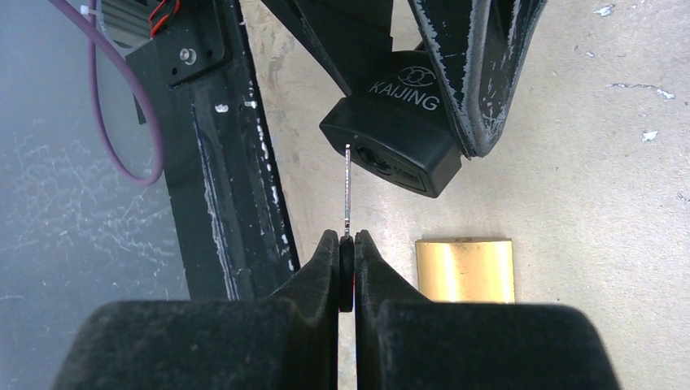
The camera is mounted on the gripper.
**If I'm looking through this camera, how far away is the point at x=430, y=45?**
About 0.092 m.

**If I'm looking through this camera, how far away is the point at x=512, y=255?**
About 0.208 m.

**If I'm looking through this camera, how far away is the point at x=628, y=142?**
About 0.188 m.

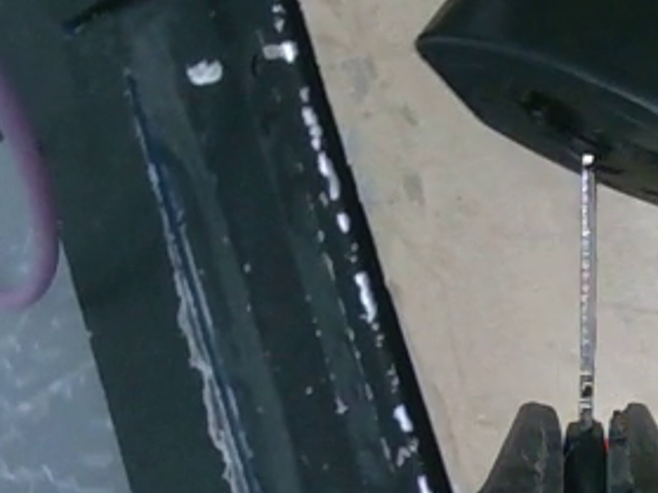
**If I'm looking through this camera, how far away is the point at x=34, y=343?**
About 0.378 m.

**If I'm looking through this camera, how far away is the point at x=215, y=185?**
About 0.327 m.

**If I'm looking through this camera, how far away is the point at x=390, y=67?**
About 0.288 m.

